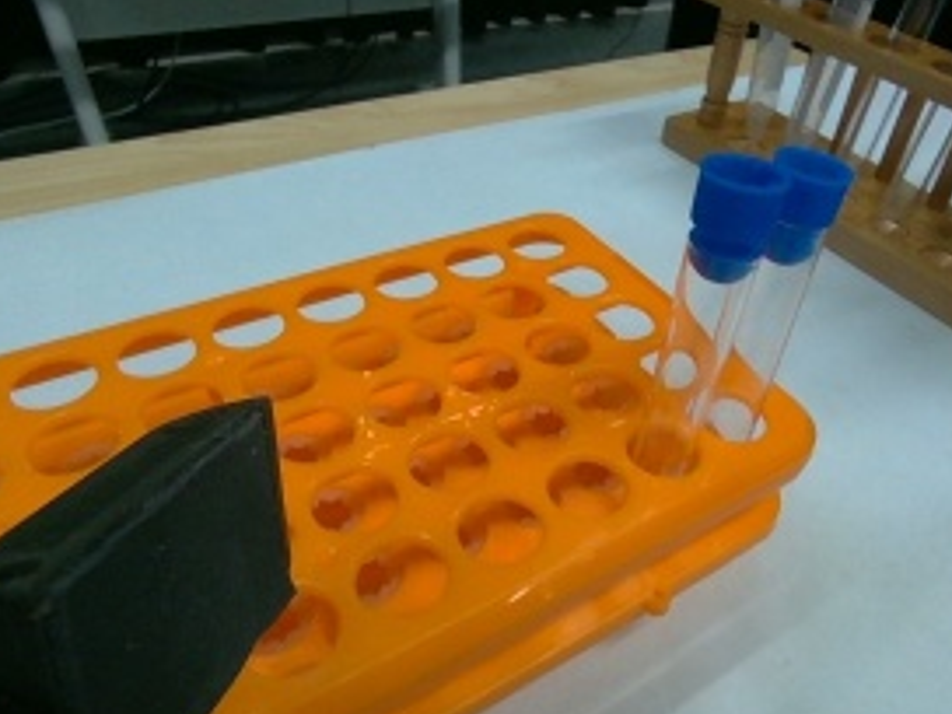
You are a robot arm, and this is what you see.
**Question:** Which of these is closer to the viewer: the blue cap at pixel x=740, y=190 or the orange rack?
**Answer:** The closer one is the blue cap.

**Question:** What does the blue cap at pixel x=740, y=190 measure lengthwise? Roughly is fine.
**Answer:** That's around 2 centimetres.

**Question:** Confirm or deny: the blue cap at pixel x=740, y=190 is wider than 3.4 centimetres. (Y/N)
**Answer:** N.

